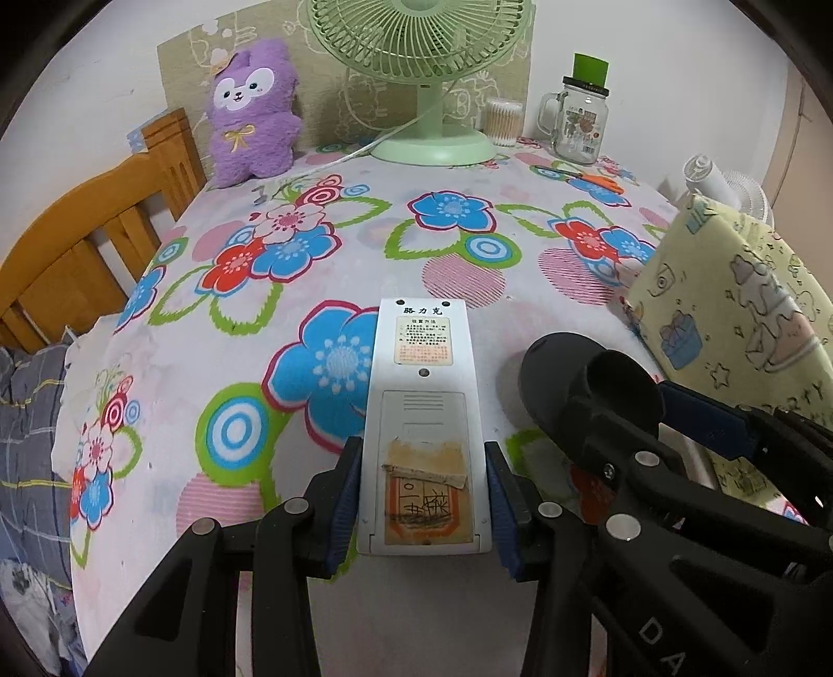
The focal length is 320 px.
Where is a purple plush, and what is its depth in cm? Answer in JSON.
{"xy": [253, 115], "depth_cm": 26.6}
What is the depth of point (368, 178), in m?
0.306
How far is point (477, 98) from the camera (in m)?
0.389
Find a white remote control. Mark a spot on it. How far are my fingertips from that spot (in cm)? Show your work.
Where the fingertips would meet: pixel (419, 447), depth ≈ 13.1 cm
White remote control: pixel (425, 417), depth ≈ 11.6 cm
Forward = object depth − fingertip depth = 11.6 − 13.1 = -1.5 cm
Right of the fingertips ≈ 0.2 cm
Down from the fingertips ≈ -1.5 cm
Distance = √(forward² + right² + down²) = √((-1.5)² + 0.2² + (-1.5)²) = 2.1 cm
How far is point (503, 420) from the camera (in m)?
0.145
